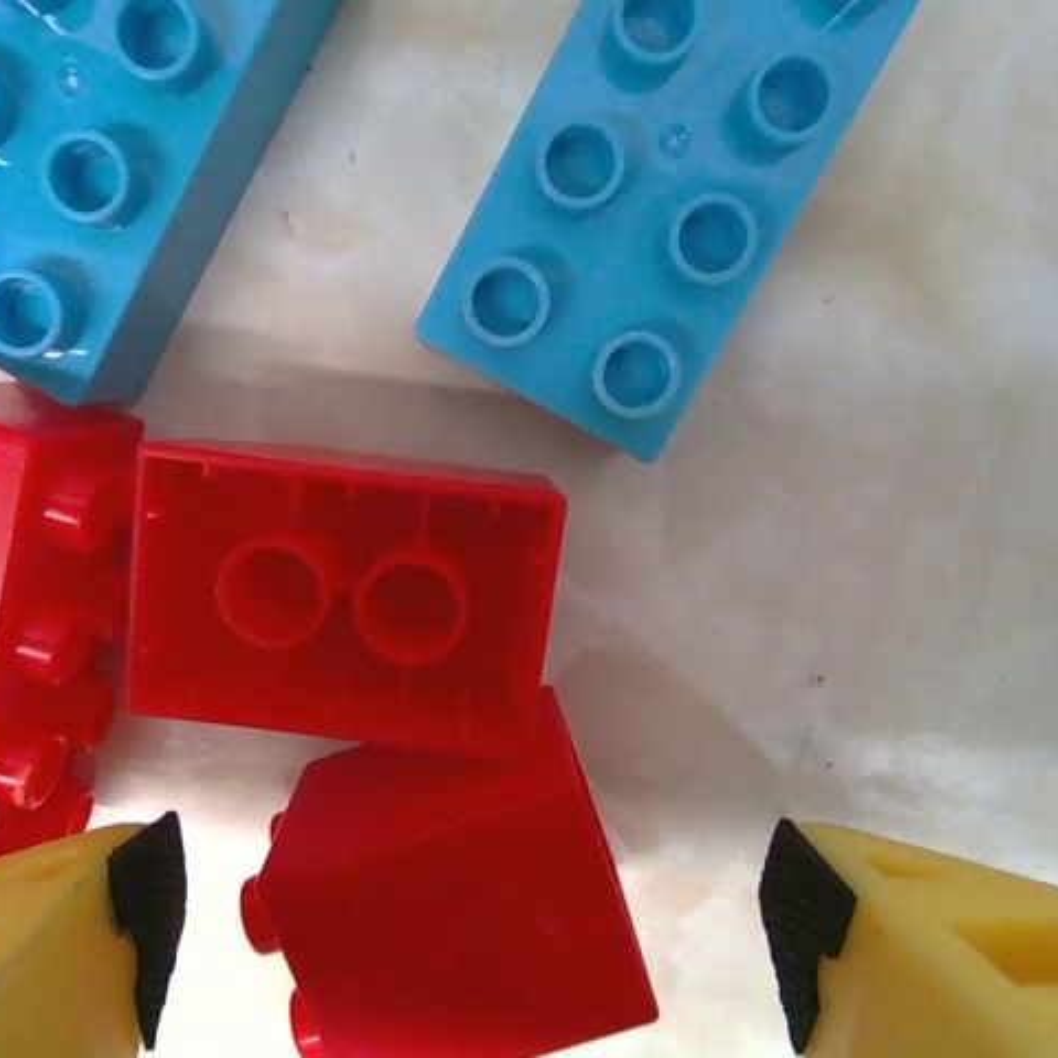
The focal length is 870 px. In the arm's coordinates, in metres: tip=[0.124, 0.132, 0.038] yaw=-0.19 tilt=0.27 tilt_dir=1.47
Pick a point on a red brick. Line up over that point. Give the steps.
Red brick: pixel (466, 904)
Where the gripper would land: (471, 865)
Gap right in the image ≈ 0.000 m
Gap up in the image ≈ -0.004 m
Image right, in the arm's axes = (cos(yaw), sin(yaw)) = (cos(-0.19), sin(-0.19)) = (0.982, -0.189)
Image up, in the arm's axes = (-sin(yaw), cos(yaw)) = (0.189, 0.982)
Move = gap right × image right + gap up × image up = 0.000 × (0.982, -0.189) + (-0.004) × (0.189, 0.982) = (-0.001, -0.004) m
New position = tip + move = (0.124, 0.132) + (-0.001, -0.004) = (0.123, 0.128) m
Length of the move = √((-0.001)² + (-0.004)²) = 0.004 m
Lined up already (within 0.02 m)? 0.004 < 0.02, so yes
